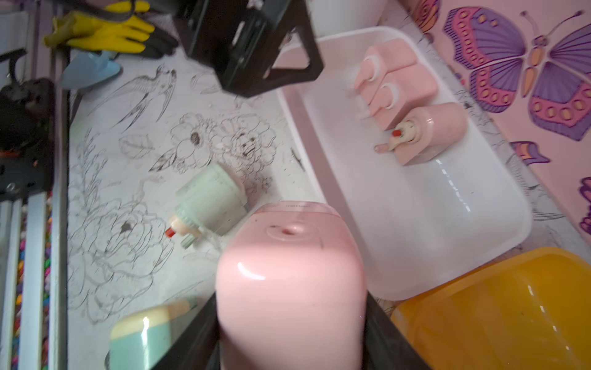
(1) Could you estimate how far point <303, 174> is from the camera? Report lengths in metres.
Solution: Measured from the camera, point <303, 174> is 0.332 metres away.
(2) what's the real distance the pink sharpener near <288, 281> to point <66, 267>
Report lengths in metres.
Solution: From the pink sharpener near <288, 281> to point <66, 267> it is 0.359 metres.
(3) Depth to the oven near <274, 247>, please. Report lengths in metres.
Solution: I can't see the oven here.
